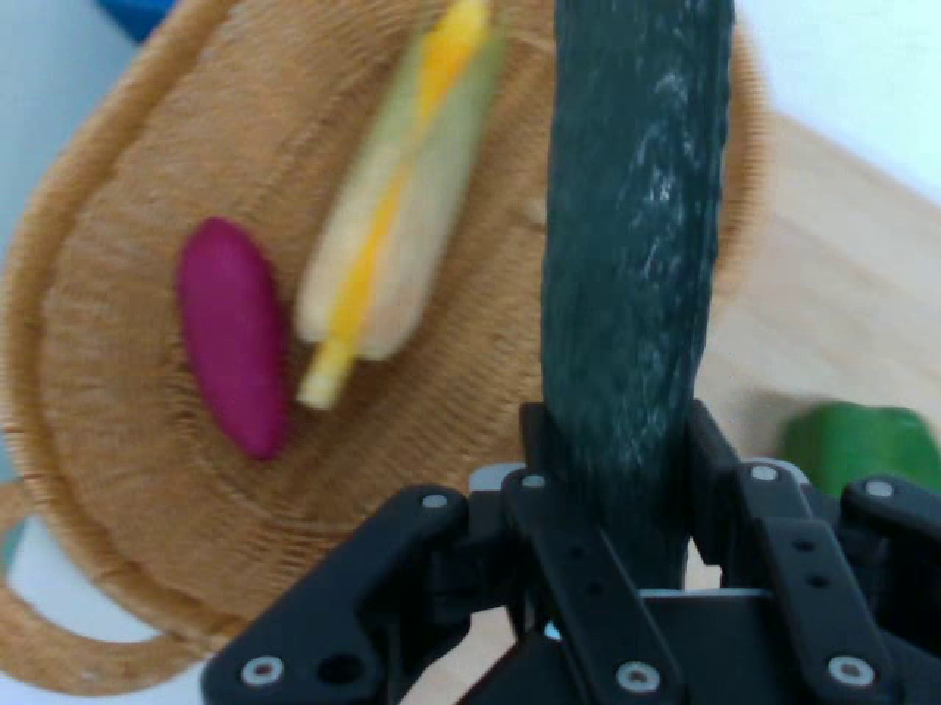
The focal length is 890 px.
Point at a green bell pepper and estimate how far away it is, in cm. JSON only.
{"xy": [862, 450], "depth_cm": 34.2}
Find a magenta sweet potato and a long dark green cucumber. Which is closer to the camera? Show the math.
Magenta sweet potato: at (234, 335), depth: about 39.5 cm
Long dark green cucumber: at (634, 265), depth: about 16.2 cm
Depths: 16.2 < 39.5
Closer to the camera: long dark green cucumber
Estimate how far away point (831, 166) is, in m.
0.42
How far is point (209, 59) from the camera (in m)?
0.41
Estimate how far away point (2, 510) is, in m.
0.35
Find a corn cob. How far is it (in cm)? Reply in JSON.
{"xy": [390, 219], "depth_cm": 37.5}
